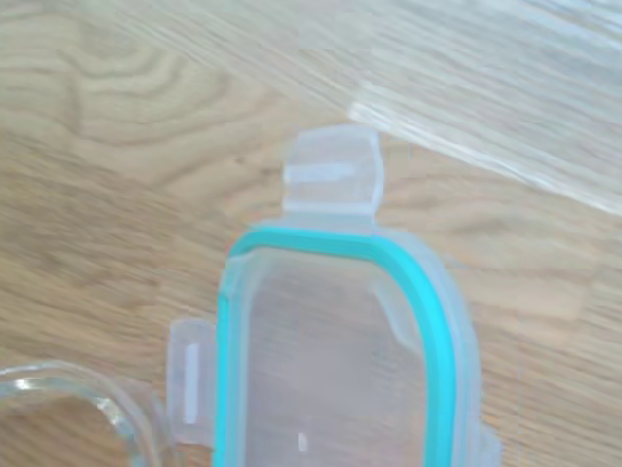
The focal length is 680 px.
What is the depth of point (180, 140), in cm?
26.7
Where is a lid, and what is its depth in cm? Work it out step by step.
Position in the image: (348, 425)
Edge pixels: (172, 343), (469, 321)
Size in the image = sqrt((469 - 172)^2 + (343 - 321)^2) = 298 px
True size: about 11.4 cm
Distance from the camera = focal length * true size / size in the image = 680 * 11.4 / 298 = 26.0 cm
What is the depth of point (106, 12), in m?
0.270
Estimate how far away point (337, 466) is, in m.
0.261
